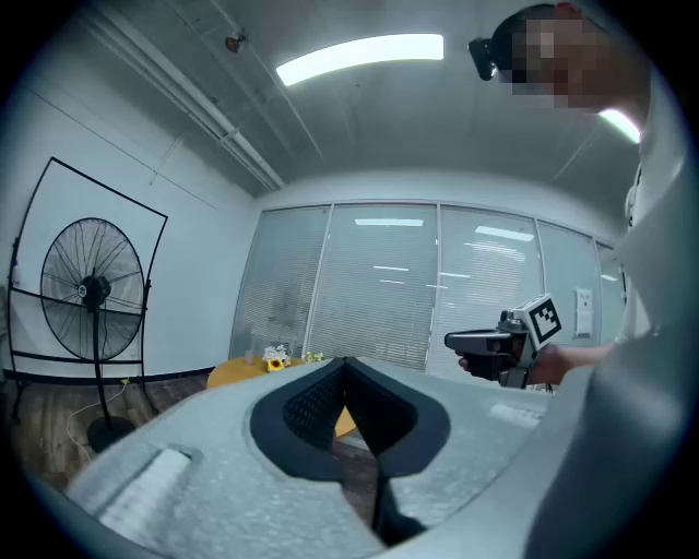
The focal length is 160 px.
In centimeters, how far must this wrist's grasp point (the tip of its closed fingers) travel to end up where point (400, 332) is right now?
139.3

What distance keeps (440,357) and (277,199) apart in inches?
107.24

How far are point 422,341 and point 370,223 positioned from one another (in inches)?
48.78

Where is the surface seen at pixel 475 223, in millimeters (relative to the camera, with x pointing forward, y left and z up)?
(1360, -1268, 539)

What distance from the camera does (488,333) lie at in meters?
0.214

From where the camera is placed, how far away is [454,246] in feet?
4.525

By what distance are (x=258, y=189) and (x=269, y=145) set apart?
2.448 ft

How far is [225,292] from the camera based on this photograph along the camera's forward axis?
1.982m

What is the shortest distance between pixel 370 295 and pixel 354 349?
1.720 feet

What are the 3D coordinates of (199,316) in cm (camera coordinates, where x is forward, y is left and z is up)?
(161.1, 184.2, -48.2)

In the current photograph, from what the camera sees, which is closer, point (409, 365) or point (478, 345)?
point (478, 345)

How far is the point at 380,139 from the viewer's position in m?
1.923

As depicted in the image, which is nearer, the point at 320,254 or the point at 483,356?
the point at 483,356

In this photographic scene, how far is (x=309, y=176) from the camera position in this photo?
2085 millimetres

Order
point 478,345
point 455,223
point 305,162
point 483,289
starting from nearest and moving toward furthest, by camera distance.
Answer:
point 478,345
point 483,289
point 455,223
point 305,162

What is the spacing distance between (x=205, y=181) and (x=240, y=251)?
106.4 centimetres

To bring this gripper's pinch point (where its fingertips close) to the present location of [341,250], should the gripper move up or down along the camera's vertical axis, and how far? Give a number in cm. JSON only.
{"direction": "up", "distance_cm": 33.1}

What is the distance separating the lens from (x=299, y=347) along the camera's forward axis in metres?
1.580

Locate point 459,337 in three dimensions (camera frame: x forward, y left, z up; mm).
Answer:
(228, -179, -98)

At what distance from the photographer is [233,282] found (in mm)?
2036

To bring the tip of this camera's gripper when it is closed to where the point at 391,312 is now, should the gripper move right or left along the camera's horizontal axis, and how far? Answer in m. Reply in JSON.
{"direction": "right", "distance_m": 0.377}

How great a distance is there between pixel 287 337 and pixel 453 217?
6.934 feet

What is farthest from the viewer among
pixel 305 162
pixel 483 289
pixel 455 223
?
pixel 305 162

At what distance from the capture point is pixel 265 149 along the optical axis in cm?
206.3

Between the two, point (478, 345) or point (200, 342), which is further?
point (200, 342)

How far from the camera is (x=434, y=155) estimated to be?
5.396 ft

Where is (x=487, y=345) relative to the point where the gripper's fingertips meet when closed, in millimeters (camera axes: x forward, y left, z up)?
(87, -205, -51)
